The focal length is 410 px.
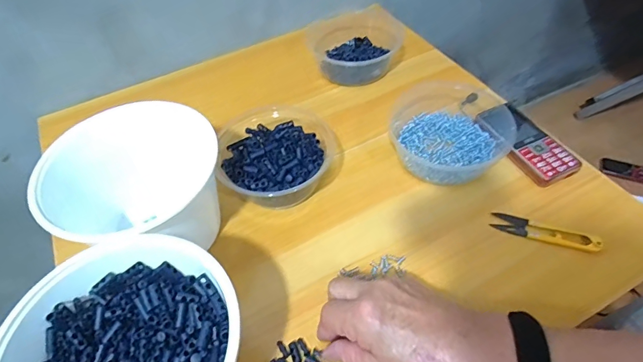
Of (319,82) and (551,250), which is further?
(319,82)

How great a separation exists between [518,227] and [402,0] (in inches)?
21.23

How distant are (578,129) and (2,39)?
146.7cm

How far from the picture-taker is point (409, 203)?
0.477 metres

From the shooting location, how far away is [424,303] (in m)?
0.315

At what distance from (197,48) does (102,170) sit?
333 millimetres

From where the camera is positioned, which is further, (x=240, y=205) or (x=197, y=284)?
(x=240, y=205)

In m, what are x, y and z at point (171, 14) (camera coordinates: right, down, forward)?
(-0.230, -0.255, 0.629)

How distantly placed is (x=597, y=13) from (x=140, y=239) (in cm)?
170.7

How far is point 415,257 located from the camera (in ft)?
1.428

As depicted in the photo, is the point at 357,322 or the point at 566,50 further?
the point at 566,50

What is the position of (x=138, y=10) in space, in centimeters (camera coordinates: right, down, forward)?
(-26.5, -24.7, 59.5)

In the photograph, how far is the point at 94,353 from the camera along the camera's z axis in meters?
0.323

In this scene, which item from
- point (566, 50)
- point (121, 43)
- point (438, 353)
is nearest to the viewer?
point (438, 353)

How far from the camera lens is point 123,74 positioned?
0.629m

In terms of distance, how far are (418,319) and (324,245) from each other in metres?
0.166

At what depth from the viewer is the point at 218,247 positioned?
1.482ft

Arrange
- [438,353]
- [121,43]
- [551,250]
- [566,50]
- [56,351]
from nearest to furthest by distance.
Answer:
[438,353] → [56,351] → [551,250] → [121,43] → [566,50]

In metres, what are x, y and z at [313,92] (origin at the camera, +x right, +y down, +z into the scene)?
(-0.011, -0.132, 0.612)

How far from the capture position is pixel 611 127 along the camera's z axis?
1.244 meters

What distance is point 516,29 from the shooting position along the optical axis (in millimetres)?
1034

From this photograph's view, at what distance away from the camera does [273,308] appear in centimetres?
40.8

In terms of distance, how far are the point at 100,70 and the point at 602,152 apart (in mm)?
1404
